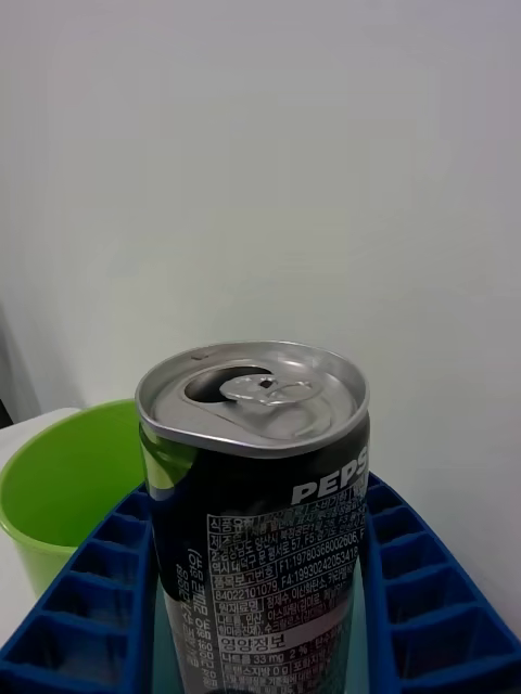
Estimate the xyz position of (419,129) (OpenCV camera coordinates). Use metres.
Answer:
(0.074, -0.101, 0.192)

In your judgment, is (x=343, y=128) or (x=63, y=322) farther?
(x=63, y=322)

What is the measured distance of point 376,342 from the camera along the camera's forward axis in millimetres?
247

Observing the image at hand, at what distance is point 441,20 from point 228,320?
230 mm

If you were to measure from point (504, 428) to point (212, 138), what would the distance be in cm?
25.8

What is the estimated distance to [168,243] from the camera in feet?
1.255

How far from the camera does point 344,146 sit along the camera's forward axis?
0.223 m

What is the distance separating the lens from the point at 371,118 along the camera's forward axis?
20.8cm

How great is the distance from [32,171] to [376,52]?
61.6 cm

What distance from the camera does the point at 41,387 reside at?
1.004 m

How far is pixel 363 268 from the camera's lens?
239 millimetres

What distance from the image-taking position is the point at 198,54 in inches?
11.17

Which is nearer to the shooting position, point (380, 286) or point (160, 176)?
point (380, 286)

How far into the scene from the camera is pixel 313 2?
8.32 inches

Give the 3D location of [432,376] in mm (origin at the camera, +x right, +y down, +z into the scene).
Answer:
(94, 14, 226)

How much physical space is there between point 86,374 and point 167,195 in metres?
0.442

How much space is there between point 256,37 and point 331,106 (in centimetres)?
6.9

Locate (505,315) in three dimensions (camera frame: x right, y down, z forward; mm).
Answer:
(112, -16, 190)

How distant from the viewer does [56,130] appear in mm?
518

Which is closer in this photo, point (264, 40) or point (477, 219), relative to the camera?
point (477, 219)

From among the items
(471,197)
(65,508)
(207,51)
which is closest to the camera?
(471,197)

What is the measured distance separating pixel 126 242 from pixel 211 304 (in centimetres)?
15.2

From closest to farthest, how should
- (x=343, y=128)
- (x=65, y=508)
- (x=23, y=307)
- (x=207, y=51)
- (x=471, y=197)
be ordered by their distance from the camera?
(x=471, y=197) < (x=343, y=128) < (x=207, y=51) < (x=65, y=508) < (x=23, y=307)
